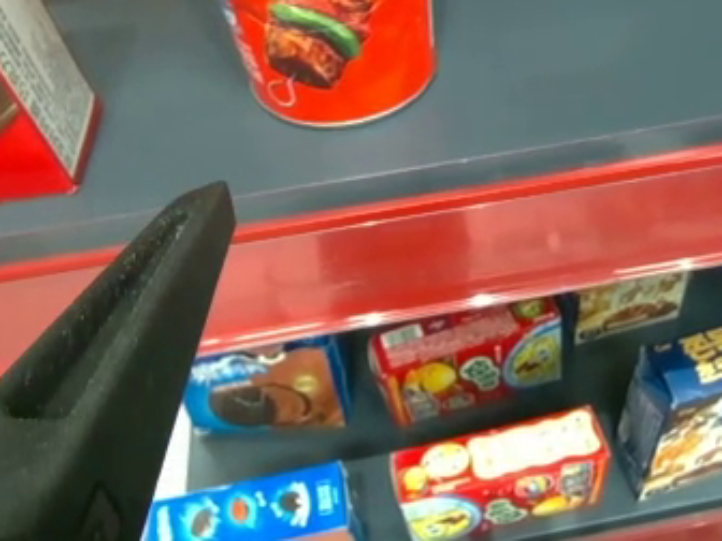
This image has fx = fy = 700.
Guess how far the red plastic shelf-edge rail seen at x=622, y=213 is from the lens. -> Roughly 208 mm from the viewpoint.
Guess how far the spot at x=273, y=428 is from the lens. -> Roughly 614 mm from the viewpoint.
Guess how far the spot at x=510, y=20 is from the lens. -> Roughly 258 mm from the viewpoint.
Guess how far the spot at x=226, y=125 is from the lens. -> Roughly 245 mm from the viewpoint.
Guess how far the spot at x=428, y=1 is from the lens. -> Roughly 223 mm from the viewpoint.
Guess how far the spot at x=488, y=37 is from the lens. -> Roughly 253 mm from the viewpoint.
